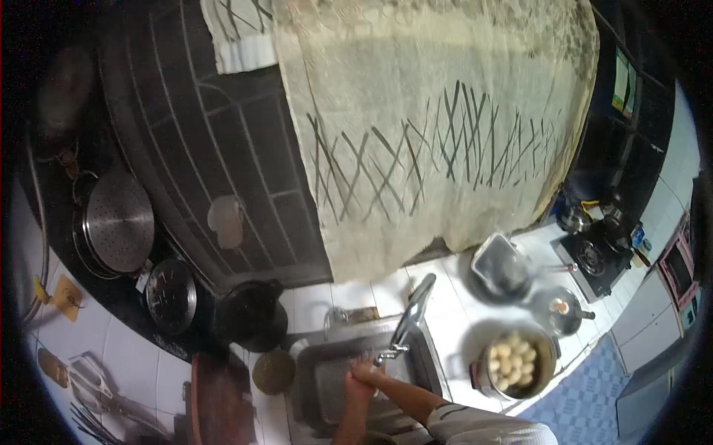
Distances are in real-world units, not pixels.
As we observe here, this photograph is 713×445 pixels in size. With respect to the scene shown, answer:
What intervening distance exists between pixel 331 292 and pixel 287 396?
0.421 meters

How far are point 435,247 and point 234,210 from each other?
2.571 ft

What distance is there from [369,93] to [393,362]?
89.0cm

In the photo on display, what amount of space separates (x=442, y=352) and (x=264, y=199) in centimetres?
78.0

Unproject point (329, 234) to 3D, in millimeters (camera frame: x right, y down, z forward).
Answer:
(-82, 14, 606)

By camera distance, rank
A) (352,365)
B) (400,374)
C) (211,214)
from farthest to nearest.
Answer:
(400,374)
(211,214)
(352,365)

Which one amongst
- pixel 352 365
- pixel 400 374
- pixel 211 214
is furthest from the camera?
pixel 400 374

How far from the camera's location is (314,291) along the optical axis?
2.729 feet

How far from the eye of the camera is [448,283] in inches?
32.34

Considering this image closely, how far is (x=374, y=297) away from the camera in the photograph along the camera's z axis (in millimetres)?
811

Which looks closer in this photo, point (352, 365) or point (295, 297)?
point (352, 365)

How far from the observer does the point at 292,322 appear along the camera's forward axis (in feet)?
2.468

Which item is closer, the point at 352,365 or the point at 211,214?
the point at 352,365

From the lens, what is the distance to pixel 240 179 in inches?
24.98

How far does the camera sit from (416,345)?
2.299ft

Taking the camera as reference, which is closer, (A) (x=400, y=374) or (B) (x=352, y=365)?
(B) (x=352, y=365)

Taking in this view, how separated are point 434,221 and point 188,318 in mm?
928

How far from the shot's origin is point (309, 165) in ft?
1.535

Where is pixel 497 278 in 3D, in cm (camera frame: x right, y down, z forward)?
(50.5, 18.1, 72.4)

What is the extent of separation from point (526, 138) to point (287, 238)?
89.3 centimetres

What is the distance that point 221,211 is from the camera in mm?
661

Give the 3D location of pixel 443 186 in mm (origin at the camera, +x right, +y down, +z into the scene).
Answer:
(250, -127, 648)

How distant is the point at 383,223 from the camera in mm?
628
